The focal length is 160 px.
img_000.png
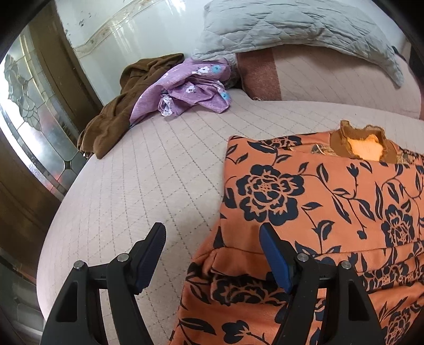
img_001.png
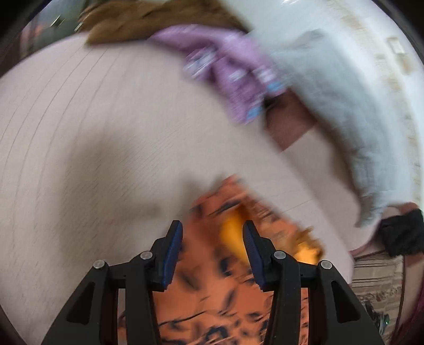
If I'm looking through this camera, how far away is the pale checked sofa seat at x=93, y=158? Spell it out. five inches
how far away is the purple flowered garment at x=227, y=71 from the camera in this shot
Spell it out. ten inches
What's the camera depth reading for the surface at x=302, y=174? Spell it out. sixteen inches
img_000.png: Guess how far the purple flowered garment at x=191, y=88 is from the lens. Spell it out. thirteen inches
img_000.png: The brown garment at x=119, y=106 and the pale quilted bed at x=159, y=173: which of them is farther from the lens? the brown garment
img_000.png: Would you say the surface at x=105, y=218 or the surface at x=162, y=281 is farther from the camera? the surface at x=105, y=218
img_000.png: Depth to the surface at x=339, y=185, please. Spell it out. six inches
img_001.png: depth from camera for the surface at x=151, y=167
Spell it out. seven inches
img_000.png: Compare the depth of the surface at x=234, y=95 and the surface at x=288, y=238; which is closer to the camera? the surface at x=288, y=238
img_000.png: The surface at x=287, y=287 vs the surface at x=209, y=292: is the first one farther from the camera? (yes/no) no
